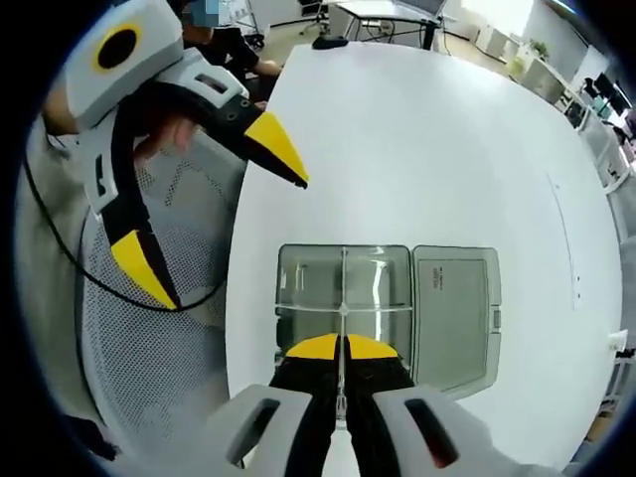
**Question:** nearer the camera? the spot at pixel column 234, row 352 or the spot at pixel column 352, row 69
**Answer:** the spot at pixel column 234, row 352

**Question:** Report the depth value at the spot at pixel column 292, row 316. (Unit: centimeters)
**Answer:** about 19.9cm

**Question:** distance camera the spot at pixel column 481, row 130
(Unit: centimeters)
**Answer:** about 28.1cm

**Question:** Tell me the distance from the camera to the spot at pixel column 405, row 205. (Unit: centimeters)
**Answer:** about 23.8cm

**Question:** From the camera, how far is the spot at pixel column 249, row 201? (Unit: centimeters)
**Answer:** about 25.0cm

